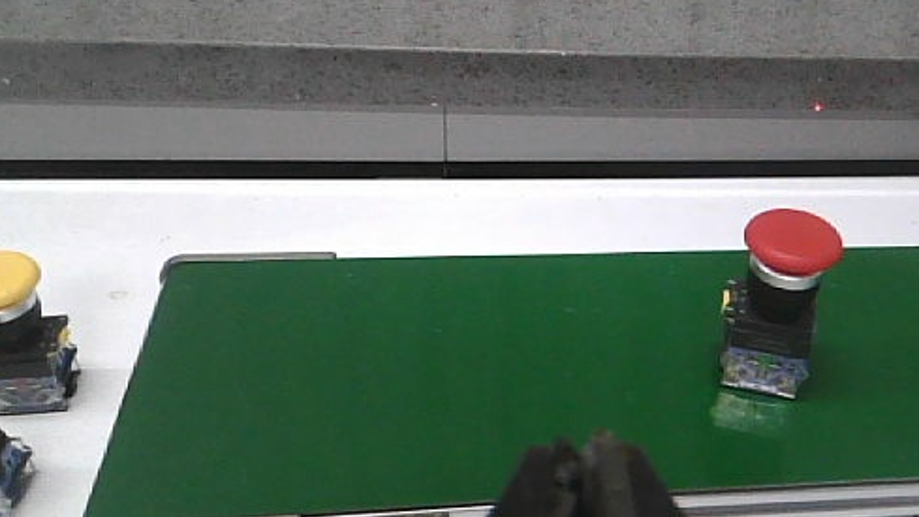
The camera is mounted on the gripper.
(1) Starting at the red button at pixel (x=795, y=243) in the picture, which horizontal direction leads toward the yellow button at pixel (x=6, y=275), right or left?
Solution: left
(2) If the yellow button at pixel (x=6, y=275) is pushed straight away from the red button at pixel (x=795, y=243), which way does the yellow button at pixel (x=6, y=275) slide in the image, right or left?
Solution: left
